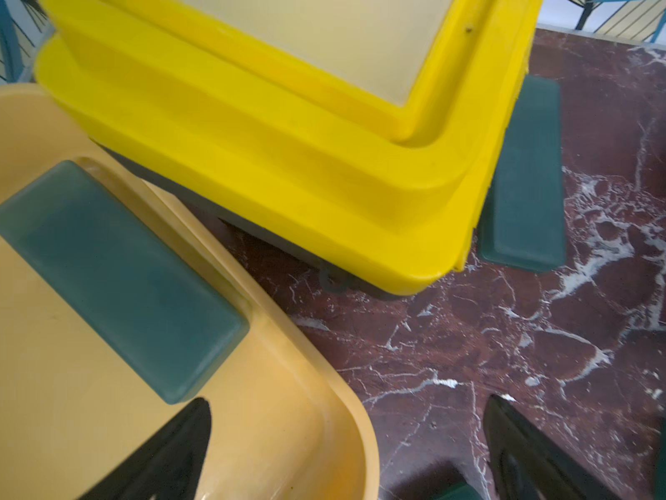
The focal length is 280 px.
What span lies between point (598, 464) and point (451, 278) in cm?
18.3

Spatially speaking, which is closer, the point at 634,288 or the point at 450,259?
the point at 450,259

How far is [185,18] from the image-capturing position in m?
0.089

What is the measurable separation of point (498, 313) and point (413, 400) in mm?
107

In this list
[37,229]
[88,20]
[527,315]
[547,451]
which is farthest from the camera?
[527,315]

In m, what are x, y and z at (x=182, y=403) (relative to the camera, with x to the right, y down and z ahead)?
(-0.114, 0.110, 0.219)

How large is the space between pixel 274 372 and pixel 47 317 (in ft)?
0.595

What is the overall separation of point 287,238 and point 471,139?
7.1 cm

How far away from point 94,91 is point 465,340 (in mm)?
278

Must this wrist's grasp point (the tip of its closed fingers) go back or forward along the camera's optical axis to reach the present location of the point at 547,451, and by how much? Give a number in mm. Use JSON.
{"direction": "back", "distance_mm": 29}

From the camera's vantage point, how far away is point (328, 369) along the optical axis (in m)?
0.167

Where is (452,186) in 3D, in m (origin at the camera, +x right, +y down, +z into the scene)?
(0.035, -0.018, 0.081)

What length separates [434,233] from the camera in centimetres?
9.4

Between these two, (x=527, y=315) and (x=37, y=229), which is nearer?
(x=37, y=229)

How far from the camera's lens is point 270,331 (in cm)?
23.4

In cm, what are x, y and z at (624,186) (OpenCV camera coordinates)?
(32.1, -6.6, 29.1)

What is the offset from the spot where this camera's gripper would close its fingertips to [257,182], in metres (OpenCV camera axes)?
(-0.031, -0.072, 0.003)

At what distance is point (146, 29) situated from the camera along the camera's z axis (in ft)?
0.289

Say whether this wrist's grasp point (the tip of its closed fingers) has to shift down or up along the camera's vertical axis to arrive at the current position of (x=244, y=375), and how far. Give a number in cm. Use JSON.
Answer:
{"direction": "down", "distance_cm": 4.4}

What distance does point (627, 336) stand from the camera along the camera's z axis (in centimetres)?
25.0

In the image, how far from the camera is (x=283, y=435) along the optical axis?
8.58 inches

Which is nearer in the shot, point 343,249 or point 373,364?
point 343,249

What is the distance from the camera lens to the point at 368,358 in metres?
0.235

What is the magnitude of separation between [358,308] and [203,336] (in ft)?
0.399

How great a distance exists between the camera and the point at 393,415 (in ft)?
0.740

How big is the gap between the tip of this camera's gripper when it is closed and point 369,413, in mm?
151

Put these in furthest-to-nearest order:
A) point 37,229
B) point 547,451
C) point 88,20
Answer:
point 37,229, point 88,20, point 547,451
